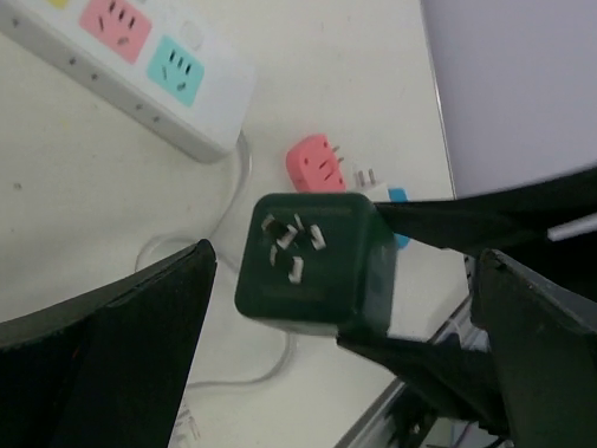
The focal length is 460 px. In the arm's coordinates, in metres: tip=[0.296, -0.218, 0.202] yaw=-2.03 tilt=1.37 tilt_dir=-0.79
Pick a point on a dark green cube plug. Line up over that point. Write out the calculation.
Dark green cube plug: pixel (319, 264)
Where the gripper would land: (59, 288)
Error right in the image ≈ 0.026 m
Error up in the image ≈ 0.004 m
Image right, in the arm's axes = (cos(yaw), sin(yaw)) = (cos(-2.03), sin(-2.03)) = (-0.443, -0.896)
Image up, in the arm's axes = (-sin(yaw), cos(yaw)) = (0.896, -0.443)
Move = error right × image right + error up × image up = 0.026 × (-0.443, -0.896) + 0.004 × (0.896, -0.443) = (-0.008, -0.025) m
Goal = tip + move = (0.296, -0.218) + (-0.008, -0.025) = (0.288, -0.243) m
Distance to move = √((-0.008)² + (-0.025)²) = 0.026 m
Lined up before the move (within 0.02 m)? 0.026 ≥ 0.02, so no
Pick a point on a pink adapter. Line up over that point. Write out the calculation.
Pink adapter: pixel (313, 169)
Where the gripper would land: (59, 288)
Error right in the image ≈ 0.184 m
Error up in the image ≈ 0.126 m
Image right, in the arm's axes = (cos(yaw), sin(yaw)) = (cos(-2.03), sin(-2.03)) = (-0.443, -0.896)
Image up, in the arm's axes = (-sin(yaw), cos(yaw)) = (0.896, -0.443)
Move = error right × image right + error up × image up = 0.184 × (-0.443, -0.896) + 0.126 × (0.896, -0.443) = (0.031, -0.221) m
Goal = tip + move = (0.296, -0.218) + (0.031, -0.221) = (0.327, -0.439) m
Distance to move = √(0.031² + (-0.221)²) = 0.223 m
Lined up before the move (within 0.02 m)? 0.223 ≥ 0.02, so no
